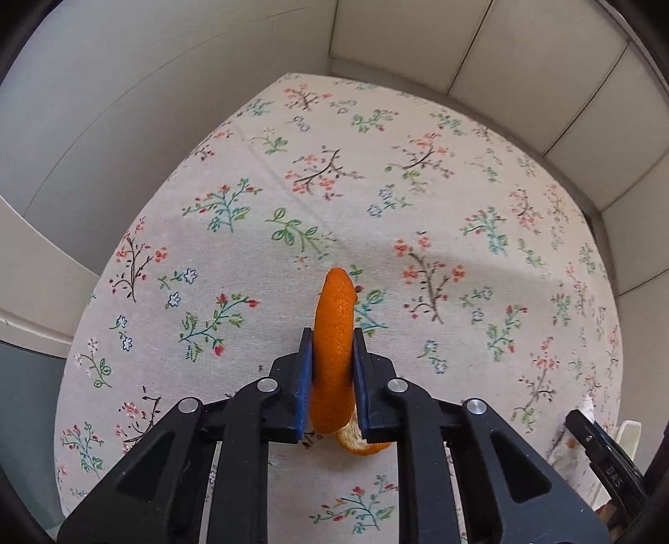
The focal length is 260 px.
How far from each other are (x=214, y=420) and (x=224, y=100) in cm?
47.5

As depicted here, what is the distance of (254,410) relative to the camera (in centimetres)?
6.5

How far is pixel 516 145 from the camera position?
63.9cm

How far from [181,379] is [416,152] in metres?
0.24

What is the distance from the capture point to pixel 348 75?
0.68 metres

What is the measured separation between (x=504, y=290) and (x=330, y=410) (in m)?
0.15

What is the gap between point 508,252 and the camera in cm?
17.4

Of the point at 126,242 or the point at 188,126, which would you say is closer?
the point at 126,242

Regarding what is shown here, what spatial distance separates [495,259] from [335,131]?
168 millimetres

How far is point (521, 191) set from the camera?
206 millimetres

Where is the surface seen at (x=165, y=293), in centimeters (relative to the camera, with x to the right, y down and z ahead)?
(-10.6, 1.2, 13.6)

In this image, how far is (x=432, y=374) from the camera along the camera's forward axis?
142 mm

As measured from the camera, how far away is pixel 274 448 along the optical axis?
11.6 cm

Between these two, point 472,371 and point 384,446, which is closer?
point 384,446

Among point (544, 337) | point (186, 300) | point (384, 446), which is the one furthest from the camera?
point (544, 337)

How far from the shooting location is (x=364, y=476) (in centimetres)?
11.5

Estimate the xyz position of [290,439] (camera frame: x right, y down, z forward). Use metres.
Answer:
(-0.013, 0.048, 0.063)
